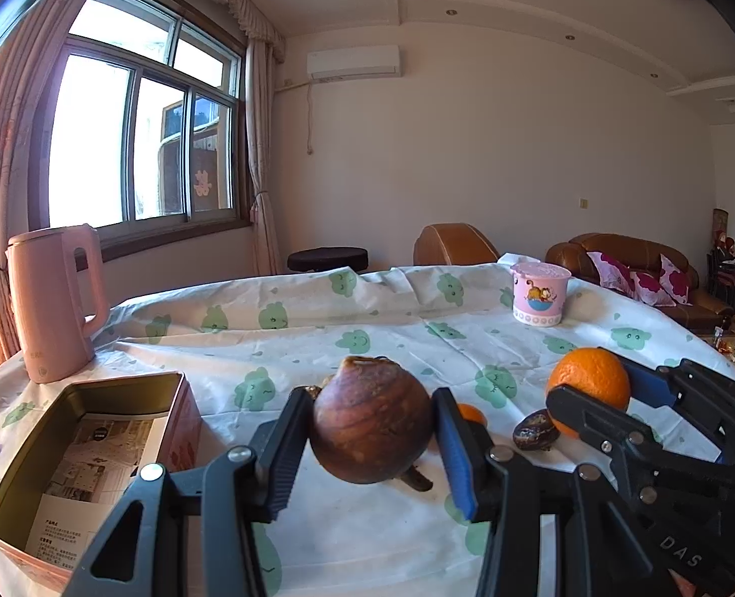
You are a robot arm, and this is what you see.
Input: Estimate the true distance between the spot at <154, 454> and the brown fruit at <372, 421>. Report lengths in metres.
Output: roughly 0.21 metres
Input: Could you check which is nearer to the camera, the spot at <172, 159> or the brown fruit at <372, 421>?
Output: the brown fruit at <372, 421>
Input: what is distance of the spot at <206, 236> to the camera
Report lengths in metres.
Output: roughly 1.71 metres
Input: The spot at <154, 454> is how far from the camera, in metres?
Output: roughly 0.18 metres
Input: Checking: how far is the spot at <297, 156> from the spot at <285, 121>, in metres?
Output: roughly 0.36 metres
